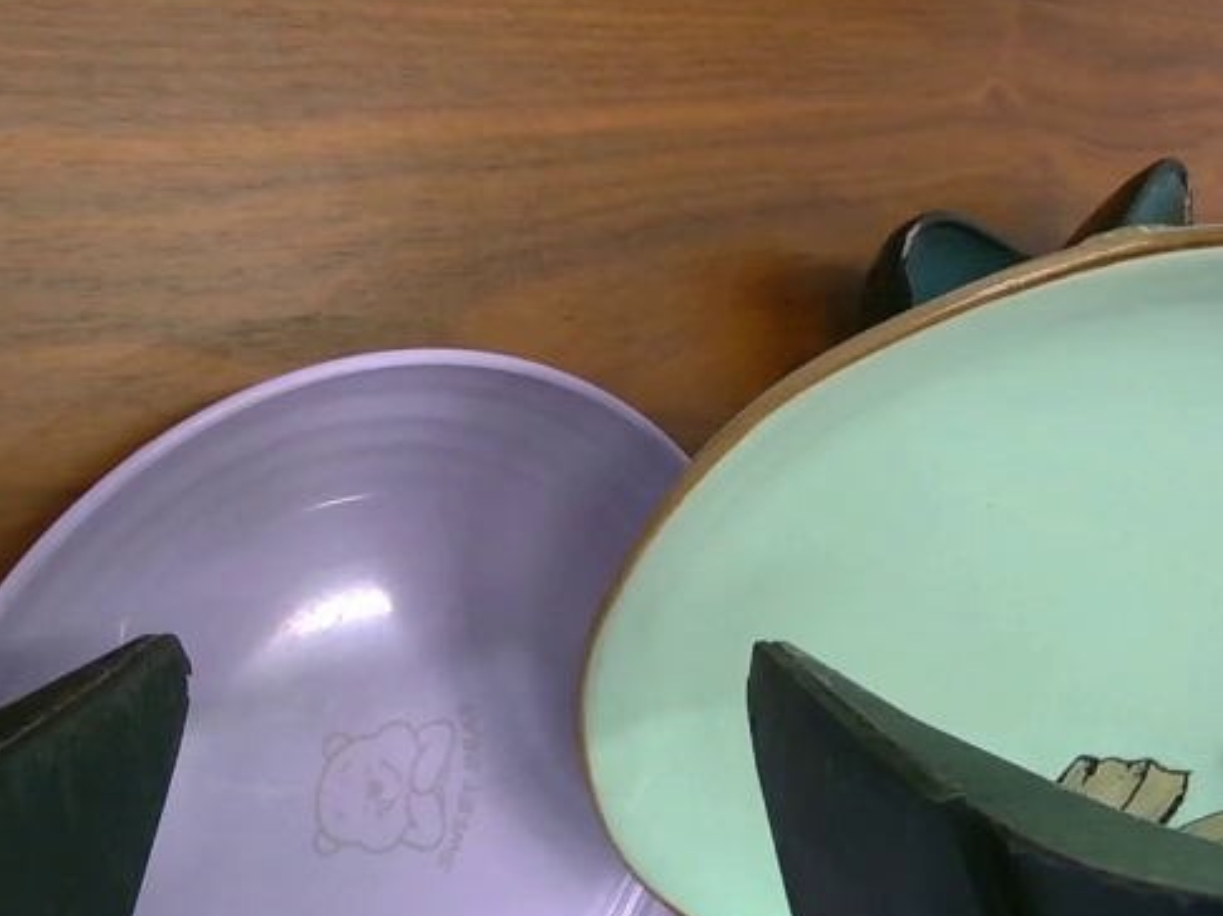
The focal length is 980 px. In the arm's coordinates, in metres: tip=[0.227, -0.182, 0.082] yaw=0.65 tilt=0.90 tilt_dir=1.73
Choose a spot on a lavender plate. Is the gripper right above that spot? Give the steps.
Lavender plate: pixel (393, 907)
Spot straight below the gripper: (319, 596)
Error right in the picture ~ 0.019 m
Error up in the picture ~ -0.073 m
Picture right, in the arm's axes = (cos(yaw), sin(yaw)) = (cos(0.65), sin(0.65)) = (0.796, 0.605)
Picture up, in the arm's axes = (-sin(yaw), cos(yaw)) = (-0.605, 0.796)
Move = error right * picture right + error up * picture up = 0.019 * (0.796, 0.605) + (-0.073) * (-0.605, 0.796) = (0.059, -0.047) m
New position = tip + move = (0.227, -0.182) + (0.059, -0.047) = (0.286, -0.229) m
Distance to move = sqrt(0.059**2 + (-0.047)**2) = 0.075 m
Lined up (within 0.02 m)? 0.075 >= 0.02, so no
